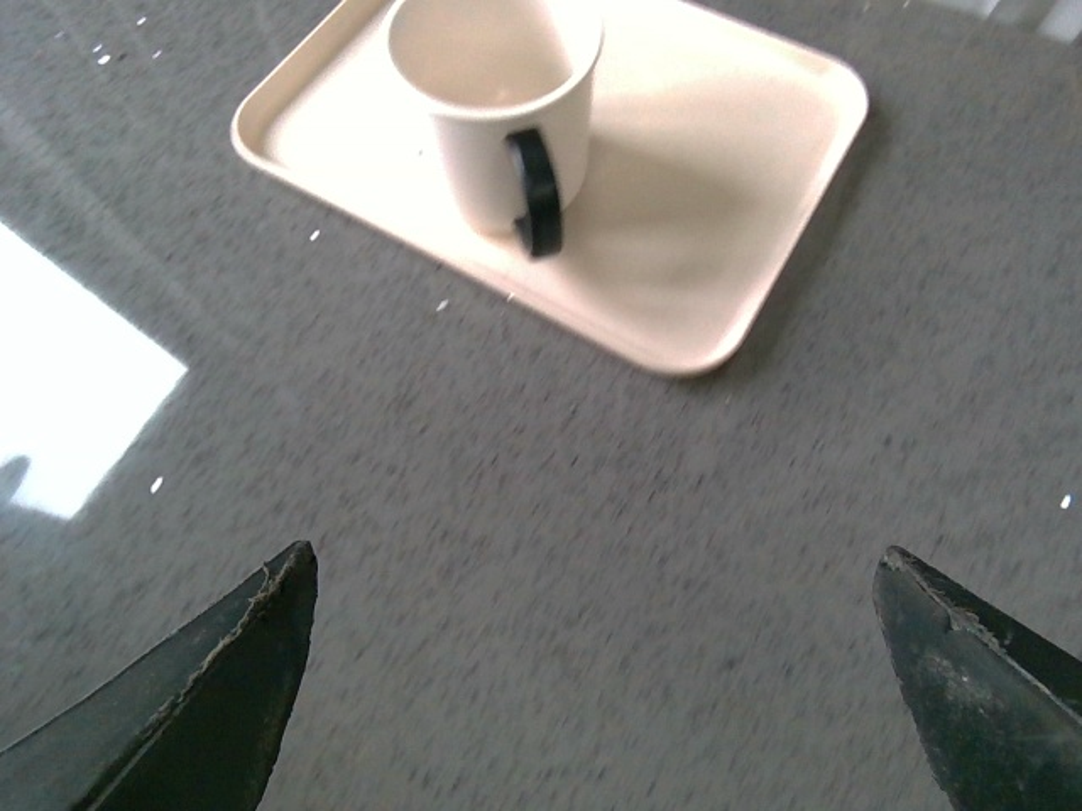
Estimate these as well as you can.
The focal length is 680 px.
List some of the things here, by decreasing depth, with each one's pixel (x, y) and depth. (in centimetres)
beige tray: [717, 139]; 37.1 cm
white mug: [509, 154]; 27.9 cm

